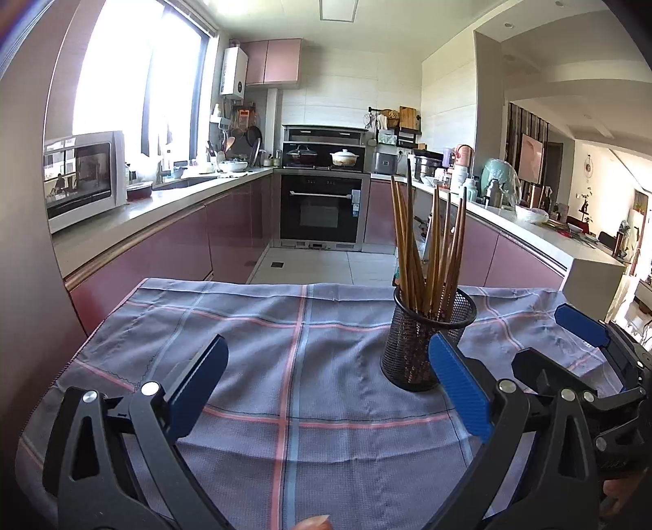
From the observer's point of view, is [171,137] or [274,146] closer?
[171,137]

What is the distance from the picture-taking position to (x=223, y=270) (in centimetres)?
123.4

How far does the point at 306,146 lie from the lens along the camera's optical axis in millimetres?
2427

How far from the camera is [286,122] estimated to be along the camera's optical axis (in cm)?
251.4

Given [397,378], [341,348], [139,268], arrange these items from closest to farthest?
[397,378] → [341,348] → [139,268]

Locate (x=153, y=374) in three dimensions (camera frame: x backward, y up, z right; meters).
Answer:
(-0.213, -0.127, -0.199)

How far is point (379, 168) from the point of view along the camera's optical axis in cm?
231.7

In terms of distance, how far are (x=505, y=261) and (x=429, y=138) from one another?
199.2 centimetres

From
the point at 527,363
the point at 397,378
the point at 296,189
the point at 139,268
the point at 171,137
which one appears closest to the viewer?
the point at 527,363

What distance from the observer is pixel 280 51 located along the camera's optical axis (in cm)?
192.5

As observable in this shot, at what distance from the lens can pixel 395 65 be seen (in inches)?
86.86

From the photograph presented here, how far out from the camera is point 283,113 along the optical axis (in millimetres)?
2471

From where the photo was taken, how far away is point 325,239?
8.294ft

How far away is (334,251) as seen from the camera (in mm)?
2552

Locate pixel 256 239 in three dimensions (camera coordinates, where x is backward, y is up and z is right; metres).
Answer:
(-1.918, 0.192, -0.564)

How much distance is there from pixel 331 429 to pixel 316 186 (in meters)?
2.283

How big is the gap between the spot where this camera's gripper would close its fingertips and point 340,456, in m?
0.138

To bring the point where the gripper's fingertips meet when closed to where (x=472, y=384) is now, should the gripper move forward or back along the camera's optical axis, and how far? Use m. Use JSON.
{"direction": "back", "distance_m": 0.060}

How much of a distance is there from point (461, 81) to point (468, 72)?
129mm

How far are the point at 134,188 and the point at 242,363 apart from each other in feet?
2.937

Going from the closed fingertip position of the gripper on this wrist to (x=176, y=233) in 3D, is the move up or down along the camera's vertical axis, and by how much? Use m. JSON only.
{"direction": "up", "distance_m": 0.135}

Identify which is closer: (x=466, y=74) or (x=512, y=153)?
(x=466, y=74)

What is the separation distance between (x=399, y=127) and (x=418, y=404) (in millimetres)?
2936

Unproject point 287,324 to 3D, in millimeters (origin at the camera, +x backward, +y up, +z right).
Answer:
(-332, -83, -56)

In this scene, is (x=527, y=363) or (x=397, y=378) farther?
(x=397, y=378)

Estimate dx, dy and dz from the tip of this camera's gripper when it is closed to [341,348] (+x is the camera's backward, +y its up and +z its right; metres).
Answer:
(-0.168, -0.070, 0.017)

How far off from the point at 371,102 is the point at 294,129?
0.944 m
